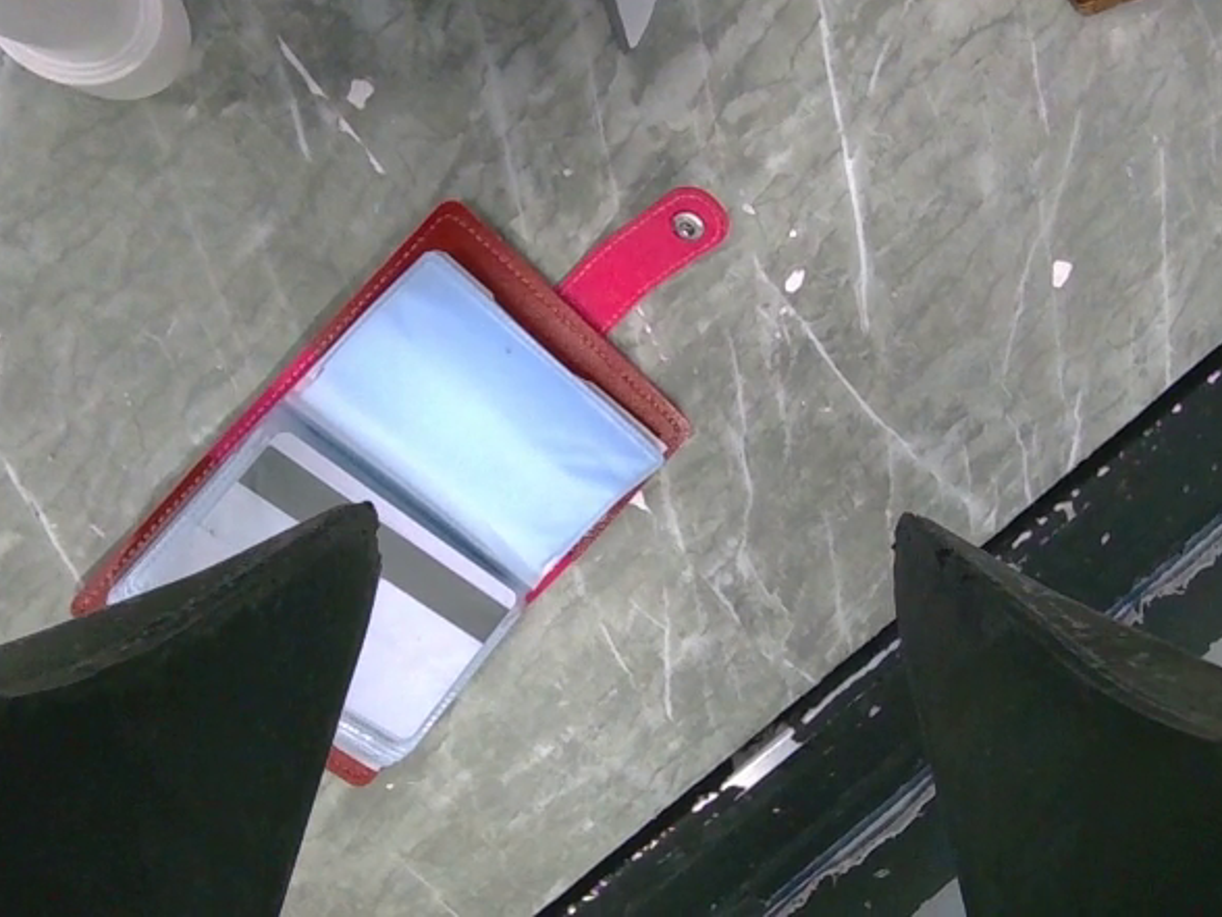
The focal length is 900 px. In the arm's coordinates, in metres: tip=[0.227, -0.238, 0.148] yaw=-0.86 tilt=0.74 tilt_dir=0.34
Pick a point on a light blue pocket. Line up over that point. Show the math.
Light blue pocket: at (441, 396)
Spot straight below the gripper: (518, 402)
Error right in the picture ≈ -0.021 m
Error up in the picture ≈ 0.003 m
Picture right, in the arm's axes = (cos(yaw), sin(yaw)) = (cos(-0.86), sin(-0.86)) = (0.652, -0.758)
Picture up, in the arm's axes = (-sin(yaw), cos(yaw)) = (0.758, 0.652)
Move = error right × picture right + error up × picture up = -0.021 × (0.652, -0.758) + 0.003 × (0.758, 0.652) = (-0.011, 0.018) m
New position = tip + move = (0.227, -0.238) + (-0.011, 0.018) = (0.216, -0.220) m
Distance to move = √((-0.011)² + 0.018²) = 0.021 m
Lined up to begin with (within 0.02 m)? 0.021 ≥ 0.02, so no
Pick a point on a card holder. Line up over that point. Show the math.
Card holder: at (508, 333)
Spot straight below the gripper: (518, 402)
Error right in the picture ≈ -0.003 m
Error up in the picture ≈ 0.021 m
Picture right, in the arm's axes = (cos(yaw), sin(yaw)) = (cos(-0.86), sin(-0.86)) = (0.652, -0.758)
Picture up, in the arm's axes = (-sin(yaw), cos(yaw)) = (0.758, 0.652)
Move = error right × picture right + error up × picture up = -0.003 × (0.652, -0.758) + 0.021 × (0.758, 0.652) = (0.014, 0.016) m
New position = tip + move = (0.227, -0.238) + (0.014, 0.016) = (0.241, -0.222) m
Distance to move = √(0.014² + 0.016²) = 0.021 m
Lined up to begin with (within 0.02 m)? 0.021 ≥ 0.02, so no
